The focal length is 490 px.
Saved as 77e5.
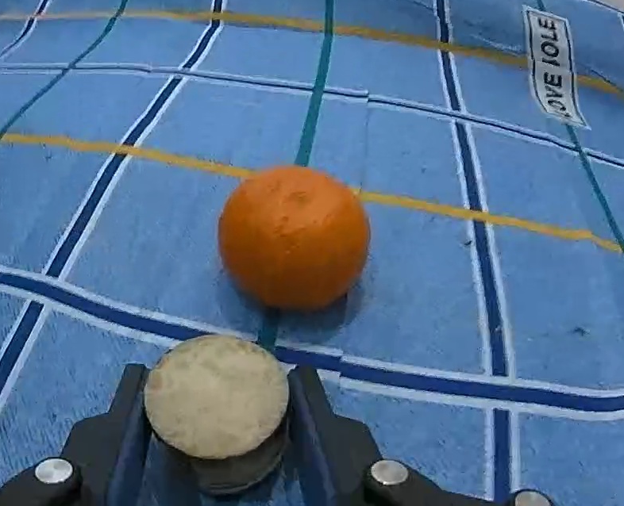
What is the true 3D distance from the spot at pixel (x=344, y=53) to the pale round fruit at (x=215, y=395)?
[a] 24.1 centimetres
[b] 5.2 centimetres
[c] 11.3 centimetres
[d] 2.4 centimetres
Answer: a
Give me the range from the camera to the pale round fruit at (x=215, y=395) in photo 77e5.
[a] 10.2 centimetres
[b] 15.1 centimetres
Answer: a
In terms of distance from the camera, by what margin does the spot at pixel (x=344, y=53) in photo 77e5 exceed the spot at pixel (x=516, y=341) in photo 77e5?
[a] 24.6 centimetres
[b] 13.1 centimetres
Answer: b
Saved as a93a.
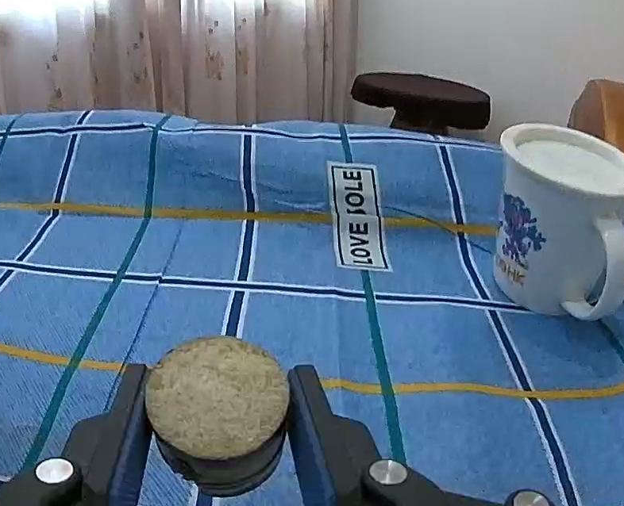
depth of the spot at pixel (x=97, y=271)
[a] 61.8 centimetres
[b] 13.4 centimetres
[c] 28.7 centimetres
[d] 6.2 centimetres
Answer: c
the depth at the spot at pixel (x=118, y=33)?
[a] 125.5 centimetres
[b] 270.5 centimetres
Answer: a
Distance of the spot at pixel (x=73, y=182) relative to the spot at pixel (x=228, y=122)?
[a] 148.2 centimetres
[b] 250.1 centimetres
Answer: a
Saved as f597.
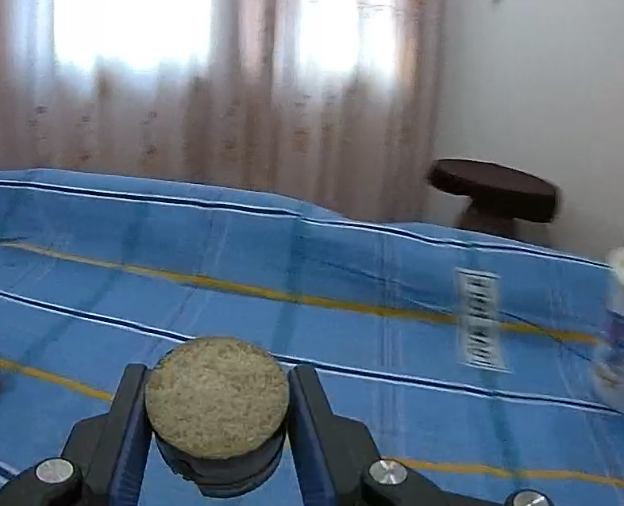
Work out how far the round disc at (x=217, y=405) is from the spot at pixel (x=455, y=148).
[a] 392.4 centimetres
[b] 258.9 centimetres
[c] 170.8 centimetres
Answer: b
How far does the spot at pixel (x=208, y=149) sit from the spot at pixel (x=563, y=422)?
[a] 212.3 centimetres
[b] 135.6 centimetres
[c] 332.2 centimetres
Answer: b
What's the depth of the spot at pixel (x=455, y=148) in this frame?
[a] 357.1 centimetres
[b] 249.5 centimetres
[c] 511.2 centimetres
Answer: b
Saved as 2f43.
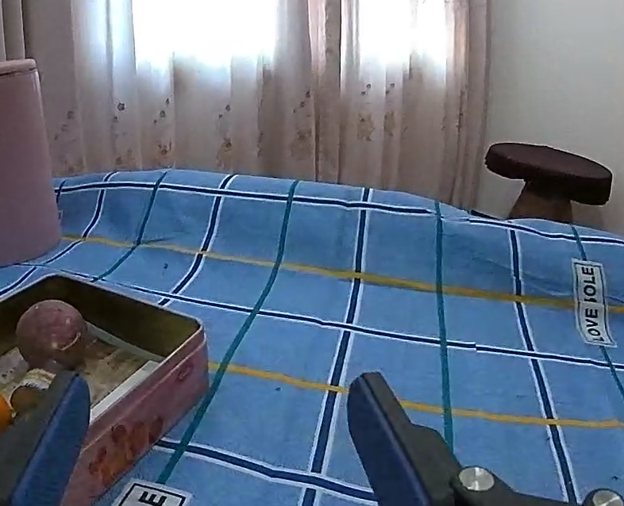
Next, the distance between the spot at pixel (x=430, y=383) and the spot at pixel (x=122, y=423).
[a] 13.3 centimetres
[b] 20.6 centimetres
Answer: b
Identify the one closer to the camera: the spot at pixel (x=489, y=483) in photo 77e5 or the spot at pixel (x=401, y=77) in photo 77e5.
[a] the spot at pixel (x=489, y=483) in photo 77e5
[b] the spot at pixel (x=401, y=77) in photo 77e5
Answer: a
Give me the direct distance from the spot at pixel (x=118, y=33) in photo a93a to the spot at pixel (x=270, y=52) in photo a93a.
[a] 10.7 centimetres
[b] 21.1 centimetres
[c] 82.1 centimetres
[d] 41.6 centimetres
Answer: c
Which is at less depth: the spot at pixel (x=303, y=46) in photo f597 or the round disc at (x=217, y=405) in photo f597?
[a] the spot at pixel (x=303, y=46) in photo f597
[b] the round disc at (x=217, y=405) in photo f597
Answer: b
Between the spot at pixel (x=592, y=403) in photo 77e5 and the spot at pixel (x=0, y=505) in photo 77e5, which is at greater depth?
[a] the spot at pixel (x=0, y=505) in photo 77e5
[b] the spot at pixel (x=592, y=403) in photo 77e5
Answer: b
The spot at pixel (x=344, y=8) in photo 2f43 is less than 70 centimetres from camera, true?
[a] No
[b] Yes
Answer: a
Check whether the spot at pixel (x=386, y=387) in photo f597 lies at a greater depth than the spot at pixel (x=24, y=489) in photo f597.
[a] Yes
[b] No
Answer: a
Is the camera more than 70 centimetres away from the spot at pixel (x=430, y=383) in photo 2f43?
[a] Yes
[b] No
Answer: b
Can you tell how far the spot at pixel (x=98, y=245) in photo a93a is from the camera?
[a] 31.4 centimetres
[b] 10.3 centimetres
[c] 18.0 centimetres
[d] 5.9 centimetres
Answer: a
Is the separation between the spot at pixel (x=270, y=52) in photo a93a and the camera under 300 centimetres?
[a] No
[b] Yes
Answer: b
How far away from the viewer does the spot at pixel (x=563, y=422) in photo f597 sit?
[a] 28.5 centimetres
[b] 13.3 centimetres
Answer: a
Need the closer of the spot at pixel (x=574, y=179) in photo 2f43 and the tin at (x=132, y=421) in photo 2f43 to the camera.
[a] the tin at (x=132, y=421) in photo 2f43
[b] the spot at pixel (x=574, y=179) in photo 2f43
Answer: a
